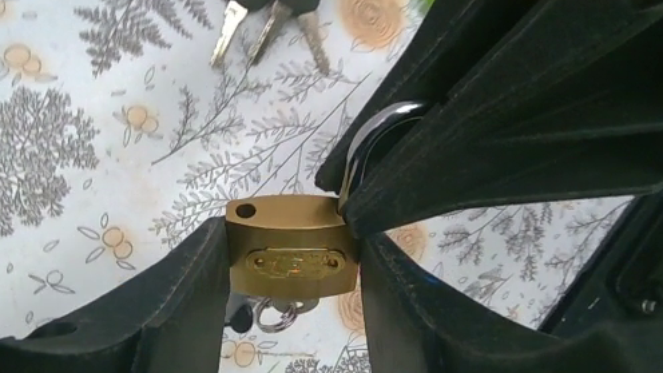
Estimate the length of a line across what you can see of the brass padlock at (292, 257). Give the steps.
Physical size ≈ 2.9 cm
Endpoints: (292, 195), (292, 300)
Size in the image = 300 - 195 = 105 px
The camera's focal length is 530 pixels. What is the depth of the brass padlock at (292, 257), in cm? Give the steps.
Distance = focal length * physical size / size in the image = 530 * 2.9 / 105 = 14.6 cm
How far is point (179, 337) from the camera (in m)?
0.07
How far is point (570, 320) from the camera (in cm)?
36.6
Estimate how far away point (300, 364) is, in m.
0.29
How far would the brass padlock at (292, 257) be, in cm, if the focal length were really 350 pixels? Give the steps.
Distance = focal length * physical size / size in the image = 350 * 2.9 / 105 = 9.7 cm
